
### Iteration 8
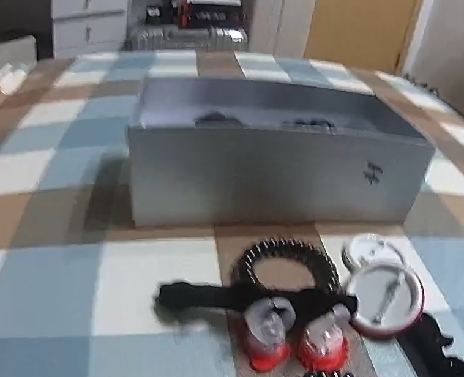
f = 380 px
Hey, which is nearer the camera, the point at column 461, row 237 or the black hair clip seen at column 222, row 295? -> the black hair clip seen at column 222, row 295
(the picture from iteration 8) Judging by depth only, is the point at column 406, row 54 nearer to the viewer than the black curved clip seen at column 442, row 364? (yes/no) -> no

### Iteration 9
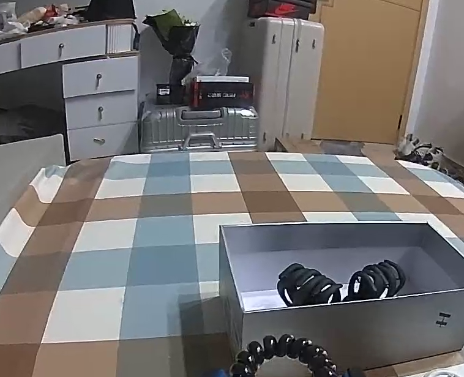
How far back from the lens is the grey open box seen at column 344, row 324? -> 20.0 cm
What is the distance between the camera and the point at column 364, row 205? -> 47.2 cm

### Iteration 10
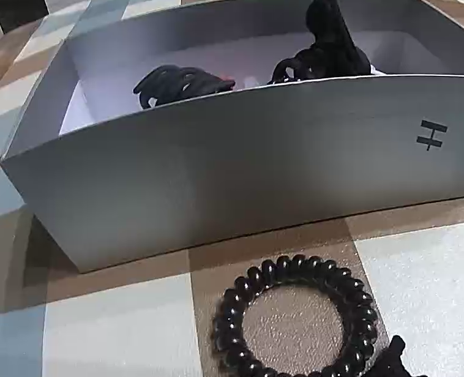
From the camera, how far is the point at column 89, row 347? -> 12.3 cm
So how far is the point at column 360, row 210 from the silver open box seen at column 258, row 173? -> 4.9 cm
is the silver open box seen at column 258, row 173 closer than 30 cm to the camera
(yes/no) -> yes
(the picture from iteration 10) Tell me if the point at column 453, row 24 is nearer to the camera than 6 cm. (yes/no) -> no

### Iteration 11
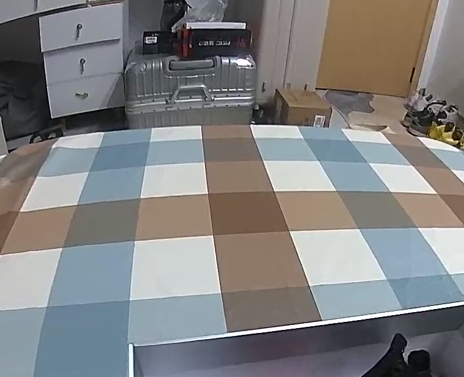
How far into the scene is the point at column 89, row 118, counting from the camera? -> 158.9 cm
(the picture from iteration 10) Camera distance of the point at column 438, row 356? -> 10.2 cm
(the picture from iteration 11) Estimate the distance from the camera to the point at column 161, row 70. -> 128.4 cm
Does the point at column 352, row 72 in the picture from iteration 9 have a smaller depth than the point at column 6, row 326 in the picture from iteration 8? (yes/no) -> no
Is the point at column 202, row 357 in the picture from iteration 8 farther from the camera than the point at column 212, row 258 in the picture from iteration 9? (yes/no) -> no
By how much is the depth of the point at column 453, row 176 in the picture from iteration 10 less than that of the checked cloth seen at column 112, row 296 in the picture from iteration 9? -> 15.6 cm
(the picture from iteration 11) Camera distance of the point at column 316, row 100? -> 147.0 cm
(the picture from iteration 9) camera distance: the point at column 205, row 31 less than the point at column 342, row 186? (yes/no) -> no
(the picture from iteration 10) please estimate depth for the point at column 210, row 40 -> 18.2 cm
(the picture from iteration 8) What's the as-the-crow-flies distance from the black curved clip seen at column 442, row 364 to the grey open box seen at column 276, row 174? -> 13.2 cm
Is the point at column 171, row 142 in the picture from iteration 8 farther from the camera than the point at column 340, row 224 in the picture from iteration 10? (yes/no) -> yes
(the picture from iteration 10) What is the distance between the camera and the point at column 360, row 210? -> 14.5 cm
